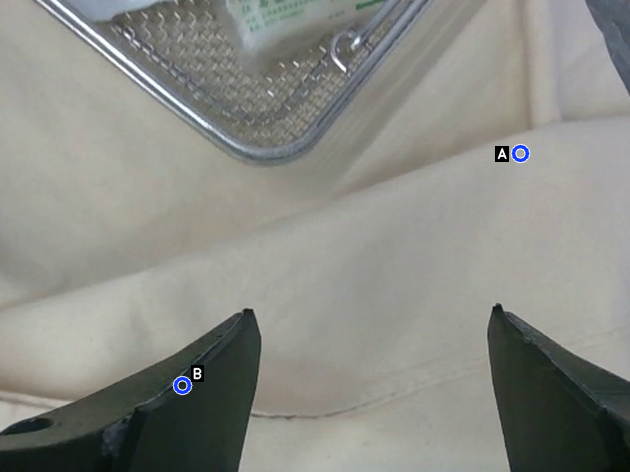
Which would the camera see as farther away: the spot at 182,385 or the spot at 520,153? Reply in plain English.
The spot at 520,153.
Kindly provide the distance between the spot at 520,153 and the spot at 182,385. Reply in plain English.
Looks like 24.7 centimeters.
